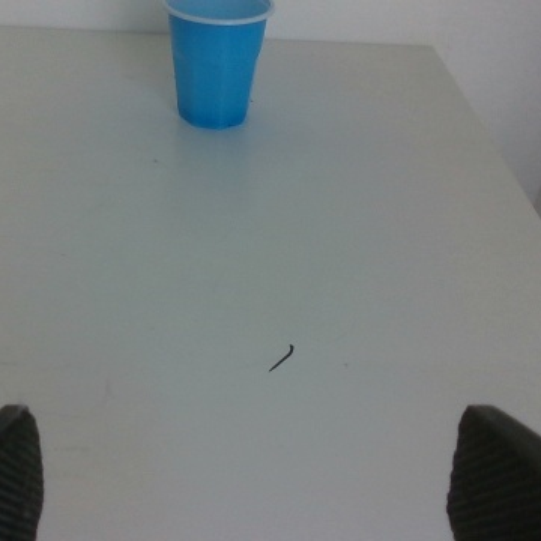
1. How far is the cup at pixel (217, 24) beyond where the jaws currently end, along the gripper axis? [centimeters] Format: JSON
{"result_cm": 33.8}
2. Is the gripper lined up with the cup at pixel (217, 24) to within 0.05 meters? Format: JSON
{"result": false}
